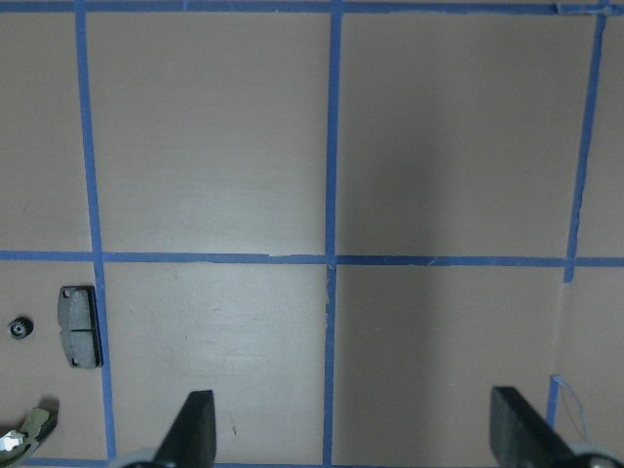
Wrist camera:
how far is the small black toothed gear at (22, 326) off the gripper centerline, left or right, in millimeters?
Around 318 mm to the left.
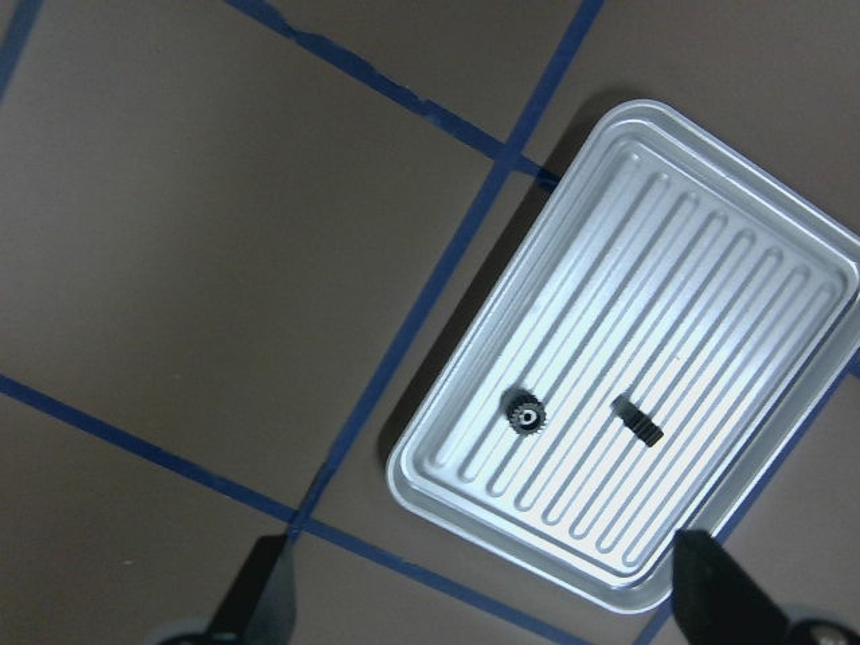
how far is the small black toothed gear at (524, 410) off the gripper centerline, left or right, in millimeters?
Around 39 mm to the right.
